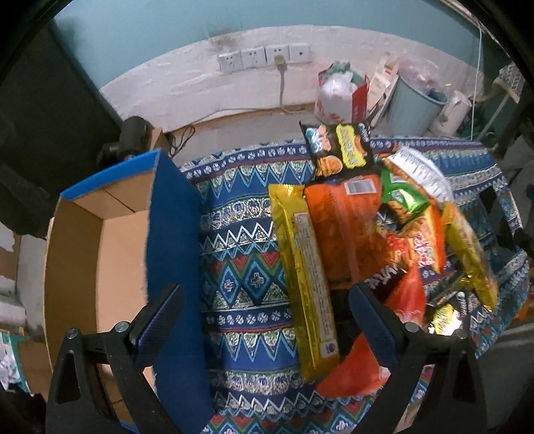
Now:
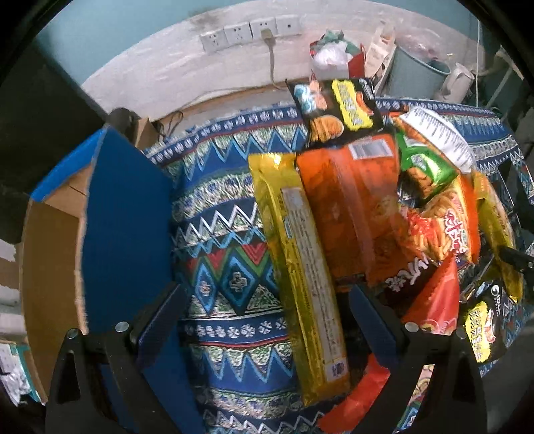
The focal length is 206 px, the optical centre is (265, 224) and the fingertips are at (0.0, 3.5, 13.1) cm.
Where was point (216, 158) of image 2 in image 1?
[241, 183]
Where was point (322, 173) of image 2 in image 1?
[324, 203]
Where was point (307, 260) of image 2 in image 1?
[310, 265]
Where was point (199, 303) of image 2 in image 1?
[222, 297]
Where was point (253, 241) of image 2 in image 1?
[269, 250]
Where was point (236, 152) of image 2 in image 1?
[257, 179]
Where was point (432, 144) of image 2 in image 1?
[412, 180]
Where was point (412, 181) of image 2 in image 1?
[392, 210]
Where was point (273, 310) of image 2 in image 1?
[282, 302]
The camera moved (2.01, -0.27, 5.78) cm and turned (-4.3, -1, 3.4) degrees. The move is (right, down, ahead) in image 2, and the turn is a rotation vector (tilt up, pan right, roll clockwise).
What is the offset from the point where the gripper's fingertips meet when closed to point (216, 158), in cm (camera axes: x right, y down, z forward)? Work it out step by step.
Match in image 1: (241, 183)
Lens distortion: too large to triangulate
Depth ≈ 19.5 cm
Right of the camera ≈ -4.9 cm
Down from the camera ≈ -6.7 cm
From the fingertips = (right, down, depth) - fingertips = (-4.9, -6.7, 19.5) - (0.0, 3.5, 13.1) = (-4.9, -10.2, 6.4) cm
Between the fingers? no
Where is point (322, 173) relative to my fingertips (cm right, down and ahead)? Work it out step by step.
Match in image 1: (324, 203)
Lens distortion: too large to triangulate
Depth ≈ 15.1 cm
Right of the camera ≈ 4.4 cm
Down from the camera ≈ -3.9 cm
From the fingertips = (right, down, depth) - fingertips = (4.4, -3.9, 15.1) - (0.0, 3.5, 13.1) = (4.4, -7.4, 2.0) cm
Between the fingers? no
